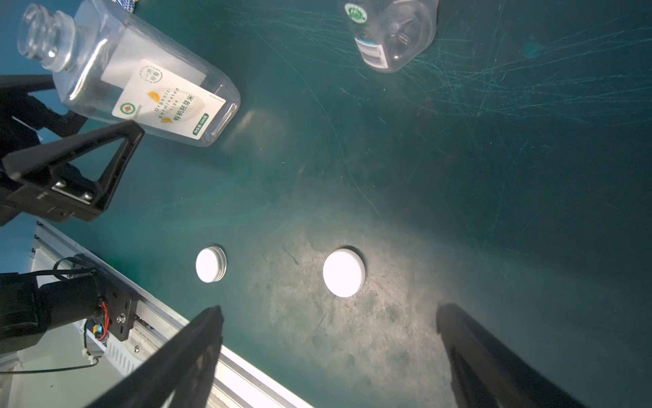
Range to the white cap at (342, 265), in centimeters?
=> 21.1 cm
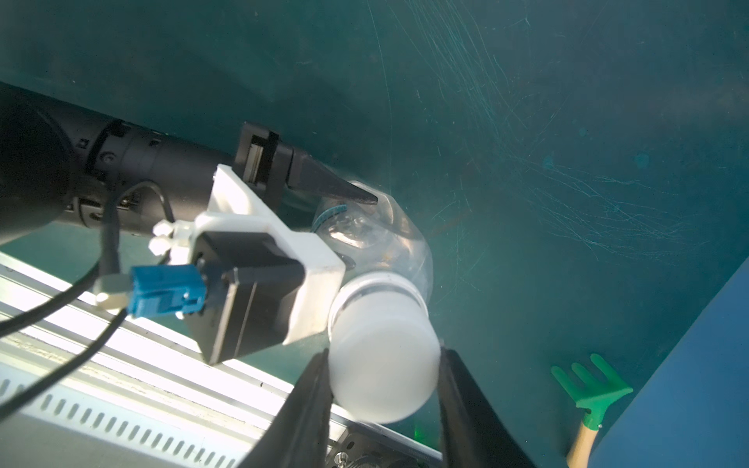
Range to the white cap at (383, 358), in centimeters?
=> 8.7 cm
